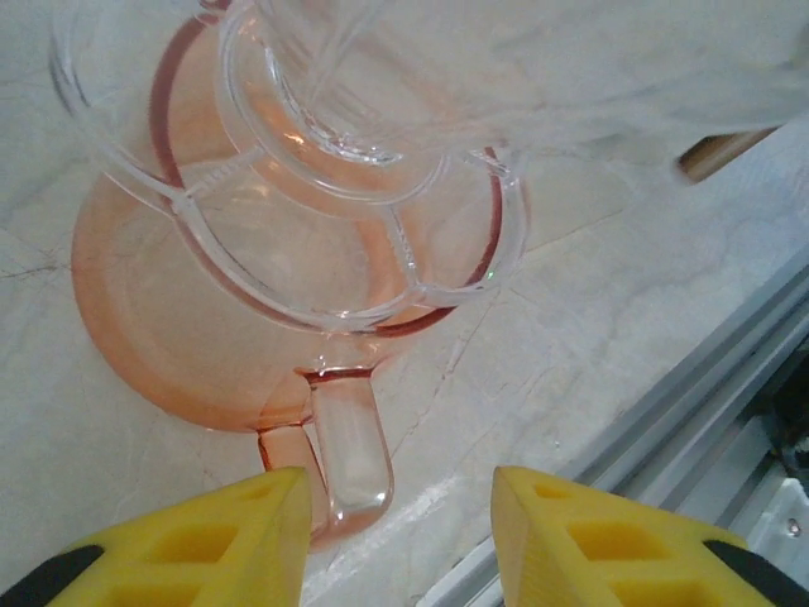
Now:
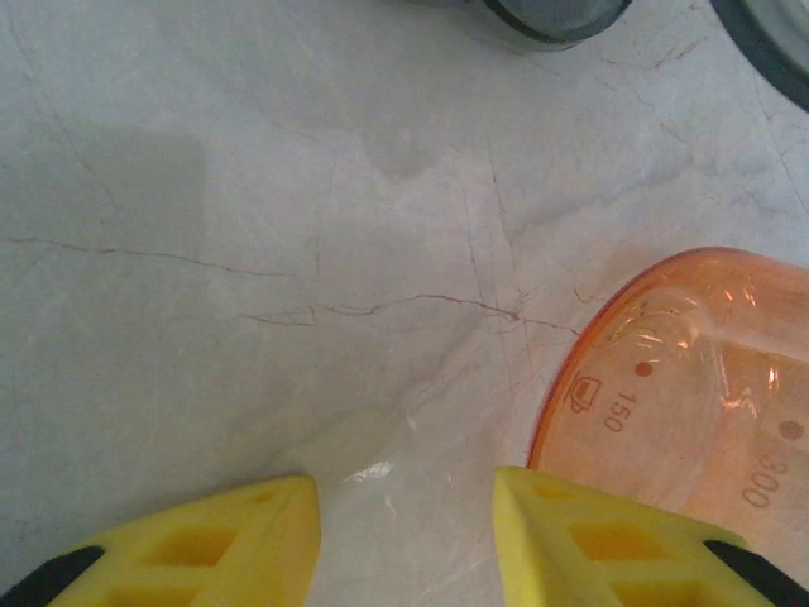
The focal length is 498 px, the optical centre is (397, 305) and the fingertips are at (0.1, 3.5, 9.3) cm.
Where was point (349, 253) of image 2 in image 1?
out of view
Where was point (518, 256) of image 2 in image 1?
[20, 232]
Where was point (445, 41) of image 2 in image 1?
out of view
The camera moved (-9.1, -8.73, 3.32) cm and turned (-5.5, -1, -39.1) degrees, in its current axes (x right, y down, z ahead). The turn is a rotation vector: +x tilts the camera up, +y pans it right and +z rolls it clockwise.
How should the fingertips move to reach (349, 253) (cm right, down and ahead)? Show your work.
Same point in image 1: out of view, so can't triangulate
Depth ≈ 8.6 cm
Right of the camera = (x − centre x) × depth / focal length = (349 − 397) × 8.6 / 498 = -0.8 cm
Down from the camera = (y − centre y) × depth / focal length = (253 − 305) × 8.6 / 498 = -0.9 cm
Offset = (right, down, depth) − fingertips = (-0.8, -0.9, 8.6) − (0.1, 3.5, 9.3) = (-0.9, -4.4, -0.7) cm
If I closed now, would that point be between the fingertips? no
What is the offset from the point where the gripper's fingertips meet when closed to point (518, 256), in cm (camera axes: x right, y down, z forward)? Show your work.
Same point in image 1: (20, 232)
Lens distortion: small
Without the rotation = (20, 232) rotated by (5.5, 1, 39.1) degrees = (167, -41)
Disparity in x = 167 − 518 = -351 px
Pixels from centre = 167 − 397 = -230 px
Depth = (focal length × move right − pixels from centre × move ahead) / disparity = (498 × (-9.1) − (-230) × 3.32) / (-351) = (-4531.8 − (-763.6)) / (-351) = -3768.2 / (-351) = 10.7 cm
Right of the camera = (x − centre x) × depth / focal length = (518 − 397) × 10.7 / 498 = 2.6 cm
Down from the camera = (y − centre y) × depth / focal length = (256 − 305) × 10.7 / 498 = -1.1 cm
Offset = (right, down, depth) − fingertips = (2.6, -1.1, 10.7) − (0.1, 3.5, 9.3) = (2.5, -4.6, 1.4) cm
If I closed now, would that point be between the fingertips? no
